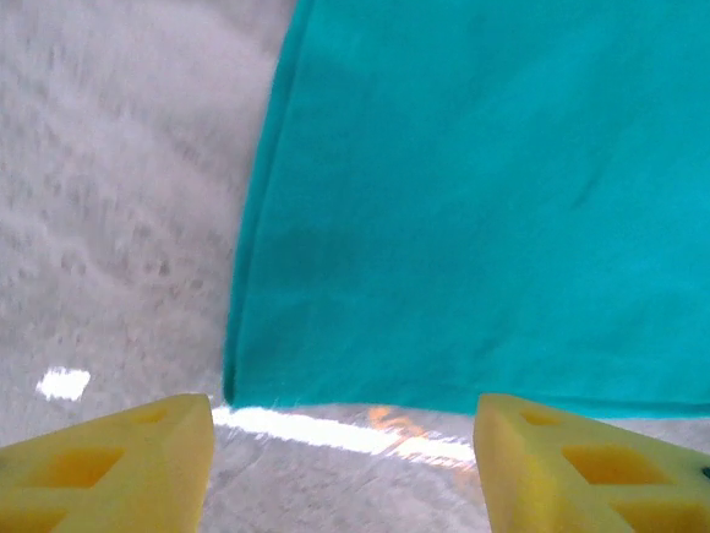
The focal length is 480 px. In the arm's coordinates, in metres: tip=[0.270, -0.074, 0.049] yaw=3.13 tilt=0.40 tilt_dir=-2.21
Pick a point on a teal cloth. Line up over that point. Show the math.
Teal cloth: pixel (484, 207)
Going straight down, the gripper lands at: (312, 357)
Error right in the image ≈ 0.047 m
Error up in the image ≈ 0.039 m
Image right, in the arm's axes = (cos(yaw), sin(yaw)) = (cos(3.13), sin(3.13)) = (-1.000, 0.012)
Image up, in the arm's axes = (-sin(yaw), cos(yaw)) = (-0.012, -1.000)
Move = error right * image right + error up * image up = 0.047 * (-1.000, 0.012) + 0.039 * (-0.012, -1.000) = (-0.047, -0.038) m
Goal = tip + move = (0.270, -0.074) + (-0.047, -0.038) = (0.223, -0.112) m
Distance to move = sqrt((-0.047)^2 + (-0.038)^2) = 0.060 m
Lined up before the move (within 0.02 m)? 0.060 >= 0.02, so no
